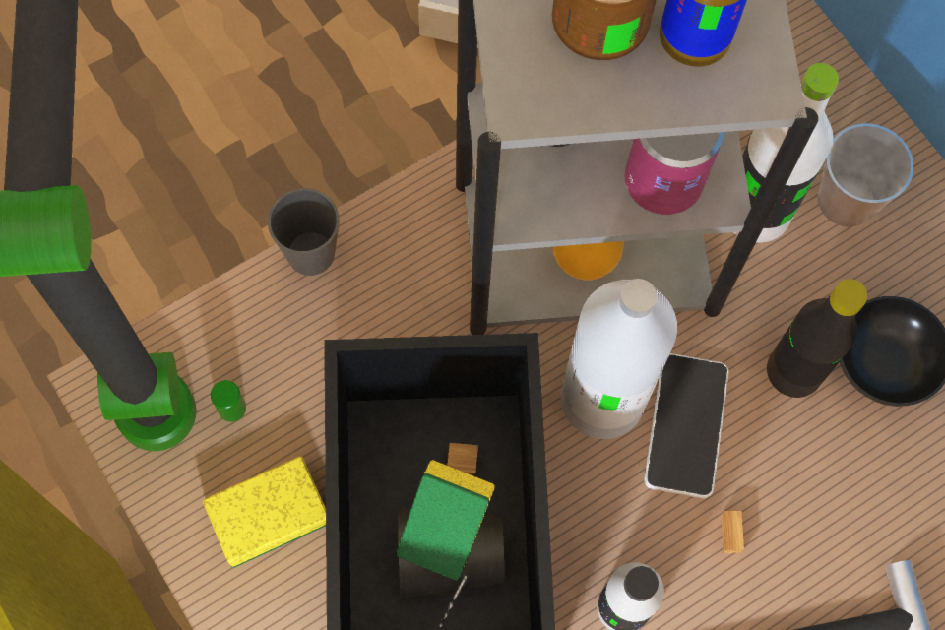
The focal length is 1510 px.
How far are point (372, 368) and the cup seen at (863, 173) from each other in m?

Just about 0.59 m.

Give me the depth of the block seen at (732, 532). In m, please.

I'd say 1.51 m.

Say the depth of point (773, 220). In m, please.

I'd estimate 1.57 m.

How much distance lies between the cube seen at (463, 458) and the phone seen at (687, 426), point to point in m?

~0.24 m

The cup seen at (863, 173): less than 3.4 m from camera? (yes/no)

yes

